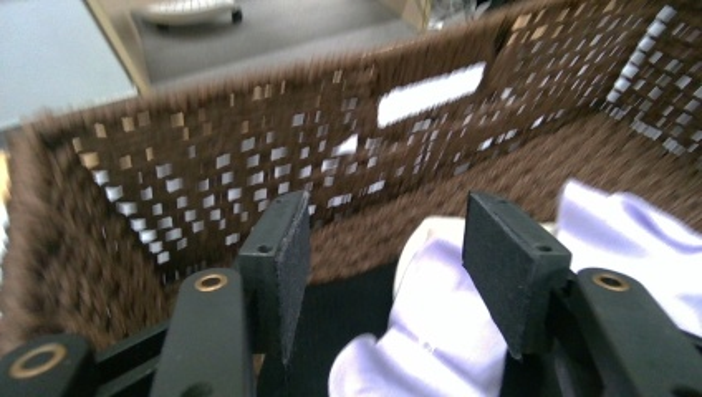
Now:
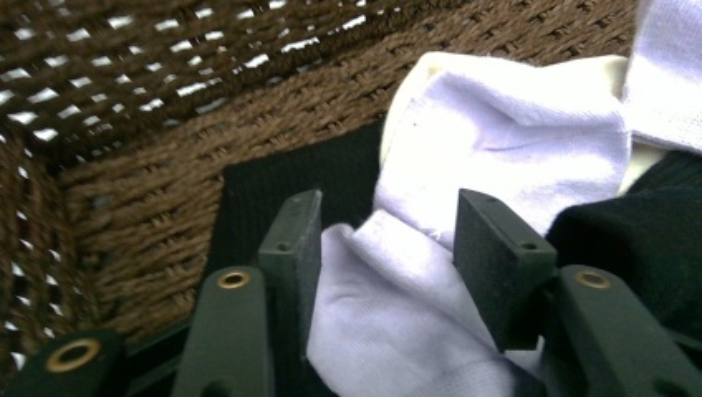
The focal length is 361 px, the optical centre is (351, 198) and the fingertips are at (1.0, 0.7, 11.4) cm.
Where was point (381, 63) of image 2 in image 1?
[395, 215]
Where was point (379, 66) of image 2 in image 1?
[394, 218]
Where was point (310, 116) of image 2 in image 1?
[343, 254]
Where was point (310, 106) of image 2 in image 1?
[344, 246]
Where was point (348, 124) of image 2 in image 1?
[370, 262]
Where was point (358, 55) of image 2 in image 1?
[378, 208]
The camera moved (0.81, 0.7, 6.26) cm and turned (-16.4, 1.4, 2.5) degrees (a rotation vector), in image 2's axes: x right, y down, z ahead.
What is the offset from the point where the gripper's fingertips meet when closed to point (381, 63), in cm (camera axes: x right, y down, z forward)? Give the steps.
In image 1: (395, 215)
Lens distortion: small
Corrected for the turn = (395, 215) rotated by (16.4, -1.4, -2.5) degrees = (386, 108)
Parallax in y = 108 - 63 = 45 px
Pixels from centre = 108 - 198 = -90 px
Depth = (focal length × move down - pixels from centre × move ahead) / parallax = (361 × 0.7 - (-90) × 6.26) / 45 = (252.7 - (-563.4)) / 45 = 816.1 / 45 = 18.1 cm
Right of the camera = (x - centre x) × depth / focal length = (381 - 351) × 18.1 / 361 = 1.5 cm
Down from the camera = (y - centre y) × depth / focal length = (63 - 198) × 18.1 / 361 = -6.8 cm
Offset = (right, down, depth) - fingertips = (1.5, -6.8, 18.1) - (1.0, 0.7, 11.4) = (0.5, -7.5, 6.7) cm
Would the fingertips close on that exact spot? no
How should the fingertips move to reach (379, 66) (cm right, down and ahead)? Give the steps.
In image 1: (394, 218)
Lens distortion: small
Corrected for the turn = (394, 218) rotated by (16.4, -1.4, -2.5) degrees = (385, 111)
Parallax in y = 111 - 66 = 45 px
Pixels from centre = 111 - 198 = -87 px
Depth = (focal length × move down - pixels from centre × move ahead) / parallax = (361 × 0.7 - (-87) × 6.26) / 45 = (252.7 - (-544.62)) / 45 = 797.32 / 45 = 17.7 cm
Right of the camera = (x - centre x) × depth / focal length = (379 - 351) × 17.7 / 361 = 1.4 cm
Down from the camera = (y - centre y) × depth / focal length = (66 - 198) × 17.7 / 361 = -6.5 cm
Offset = (right, down, depth) - fingertips = (1.4, -6.5, 17.7) - (1.0, 0.7, 11.4) = (0.4, -7.2, 6.3) cm
Would the fingertips close on that exact spot? no
